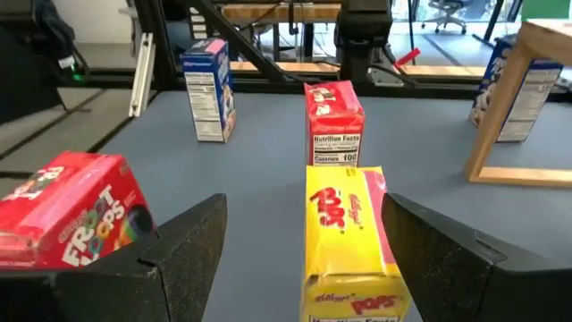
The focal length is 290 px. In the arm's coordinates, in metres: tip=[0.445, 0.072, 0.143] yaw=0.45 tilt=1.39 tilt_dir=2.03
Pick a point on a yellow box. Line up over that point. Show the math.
Yellow box: at (347, 237)
Spot straight below the gripper: (310, 243)
Offset right in the picture ≈ 0.014 m
Offset up in the picture ≈ 0.002 m
Picture right, in the arm's axes = (cos(yaw), sin(yaw)) = (cos(0.45), sin(0.45)) = (0.900, 0.435)
Picture up, in the arm's axes = (-sin(yaw), cos(yaw)) = (-0.435, 0.900)
Move = offset right · picture right + offset up · picture up = 0.014 · (0.900, 0.435) + 0.002 · (-0.435, 0.900) = (0.012, 0.008) m
Goal = tip + move = (0.445, 0.072) + (0.012, 0.008) = (0.457, 0.080) m
Distance to move = √(0.012² + 0.008²) = 0.014 m
Lined up to begin with (within 0.02 m)? 0.014 < 0.02, so yes
